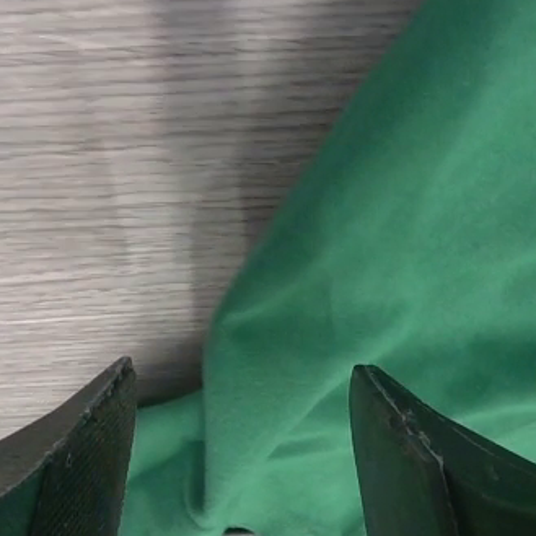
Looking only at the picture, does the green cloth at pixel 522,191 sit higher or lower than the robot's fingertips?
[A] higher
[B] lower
A
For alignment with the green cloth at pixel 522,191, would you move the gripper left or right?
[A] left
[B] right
B
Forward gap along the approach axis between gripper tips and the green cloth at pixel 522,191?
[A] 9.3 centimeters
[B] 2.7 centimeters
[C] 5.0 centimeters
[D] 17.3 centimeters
B
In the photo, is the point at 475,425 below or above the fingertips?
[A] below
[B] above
A
